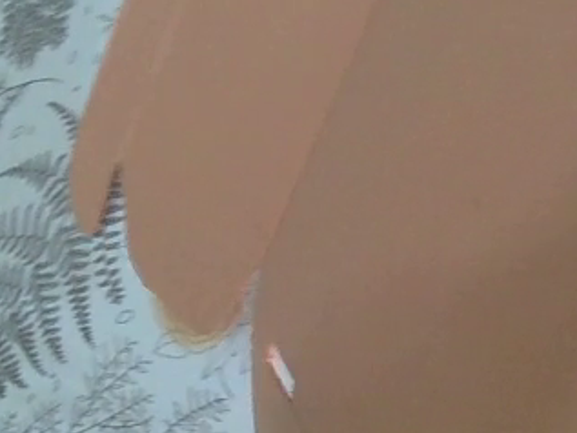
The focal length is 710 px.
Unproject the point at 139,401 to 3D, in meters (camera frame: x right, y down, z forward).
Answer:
(-0.057, 0.071, 0.269)

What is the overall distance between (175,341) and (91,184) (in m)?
0.075

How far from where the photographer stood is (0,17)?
0.349 meters

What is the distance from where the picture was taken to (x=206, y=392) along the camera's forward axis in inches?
9.97

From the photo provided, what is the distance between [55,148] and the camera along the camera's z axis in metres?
0.315

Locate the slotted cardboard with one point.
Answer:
(576,241)

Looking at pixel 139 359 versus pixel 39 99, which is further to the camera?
pixel 39 99

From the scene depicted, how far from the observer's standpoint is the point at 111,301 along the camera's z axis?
0.284m

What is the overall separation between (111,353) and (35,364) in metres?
0.045

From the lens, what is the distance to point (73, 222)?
0.991ft

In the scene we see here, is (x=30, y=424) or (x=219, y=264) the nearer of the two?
(x=219, y=264)

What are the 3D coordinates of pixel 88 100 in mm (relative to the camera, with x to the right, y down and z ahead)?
(-80, -46, 292)

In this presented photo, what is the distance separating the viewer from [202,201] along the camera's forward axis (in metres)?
0.254

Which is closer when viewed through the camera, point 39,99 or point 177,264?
point 177,264

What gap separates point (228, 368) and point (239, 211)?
56 millimetres

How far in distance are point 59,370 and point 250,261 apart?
0.339ft

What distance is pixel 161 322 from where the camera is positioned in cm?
26.9

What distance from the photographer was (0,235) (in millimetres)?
326
